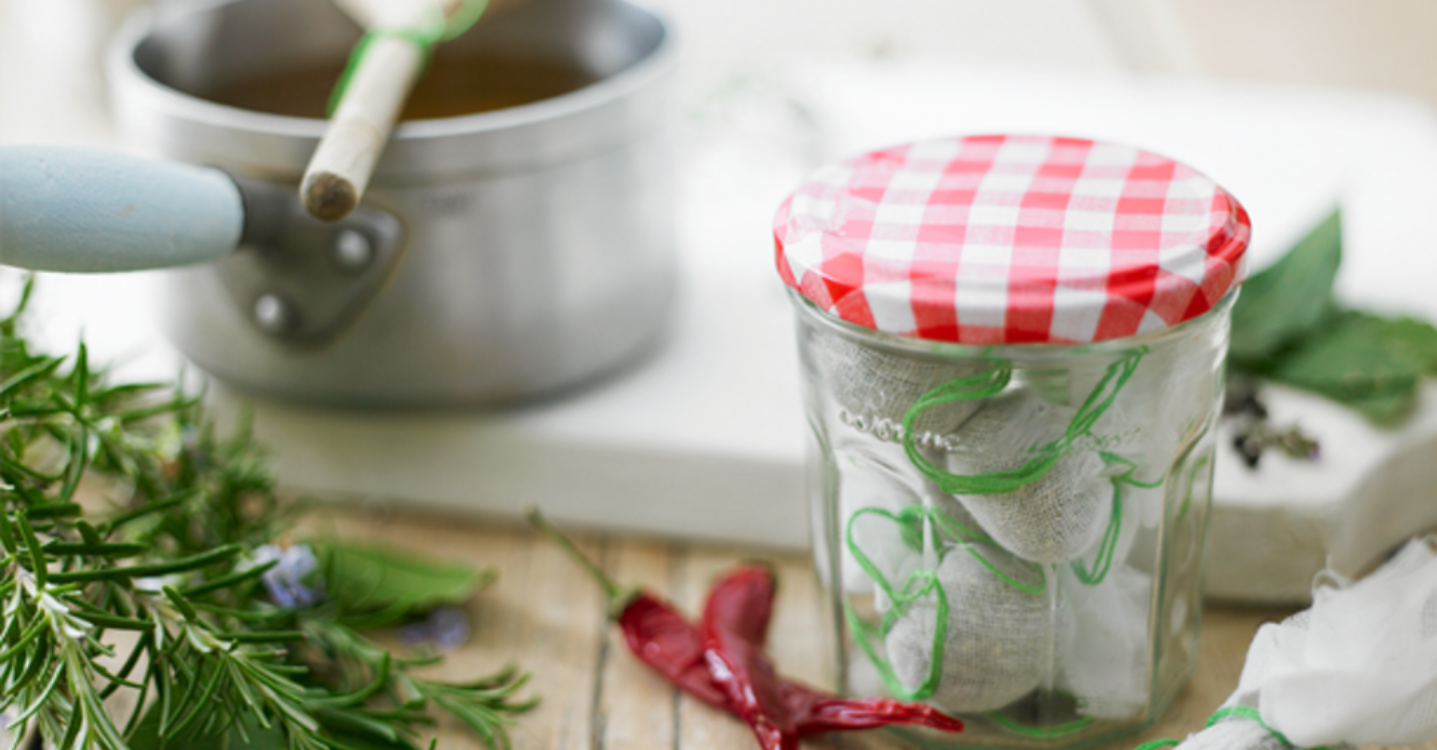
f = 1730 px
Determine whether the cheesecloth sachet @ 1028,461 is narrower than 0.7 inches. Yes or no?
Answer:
No
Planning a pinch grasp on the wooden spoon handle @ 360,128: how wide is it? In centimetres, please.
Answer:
1.2 centimetres or so.
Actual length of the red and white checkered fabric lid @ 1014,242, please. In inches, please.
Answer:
3.2 inches.
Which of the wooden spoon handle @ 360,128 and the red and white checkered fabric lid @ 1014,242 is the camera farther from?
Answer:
The wooden spoon handle is the farther one.
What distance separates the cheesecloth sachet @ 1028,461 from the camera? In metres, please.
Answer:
Approximately 0.297 metres.
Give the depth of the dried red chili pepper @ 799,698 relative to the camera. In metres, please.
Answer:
Approximately 0.339 metres.
